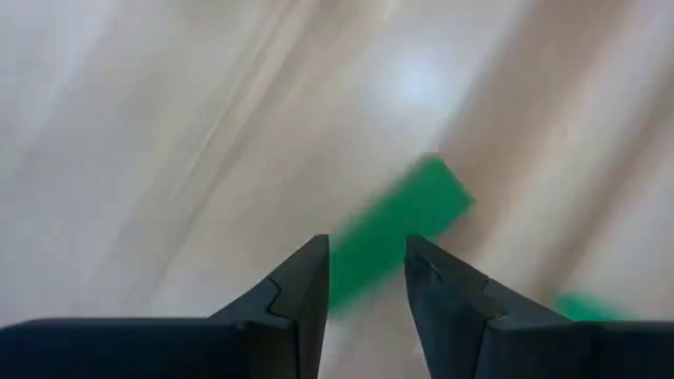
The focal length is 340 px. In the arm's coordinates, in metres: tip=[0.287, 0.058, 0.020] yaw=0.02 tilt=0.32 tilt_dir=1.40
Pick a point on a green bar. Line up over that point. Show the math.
Green bar: pixel (422, 211)
Going straight down, the gripper lands at: (359, 237)
Gap right in the image ~ 0.026 m
Gap up in the image ~ 0.010 m
Image right, in the arm's axes = (cos(yaw), sin(yaw)) = (cos(0.02), sin(0.02)) = (1.000, 0.020)
Image up, in the arm's axes = (-sin(yaw), cos(yaw)) = (-0.020, 1.000)
Move = gap right * image right + gap up * image up = 0.026 * (1.000, 0.020) + 0.010 * (-0.020, 1.000) = (0.026, 0.011) m
Target = tip + move = (0.287, 0.058) + (0.026, 0.011) = (0.313, 0.069) m
Distance to move = sqrt(0.026**2 + 0.011**2) = 0.028 m
Lined up already (within 0.02 m)? 0.028 >= 0.02, so no
